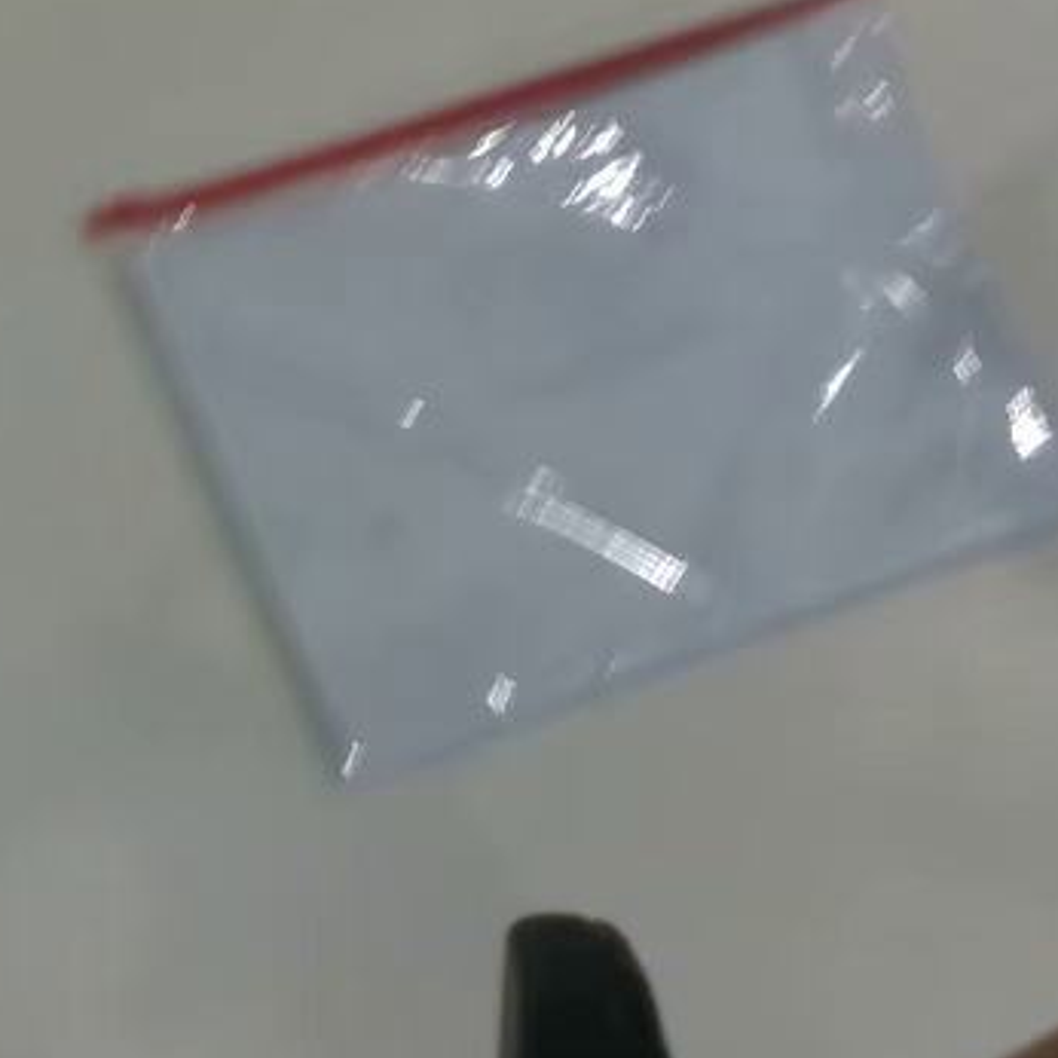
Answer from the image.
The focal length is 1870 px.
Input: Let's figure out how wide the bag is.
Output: Around 24.8 cm.
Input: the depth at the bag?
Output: Around 55.0 cm.
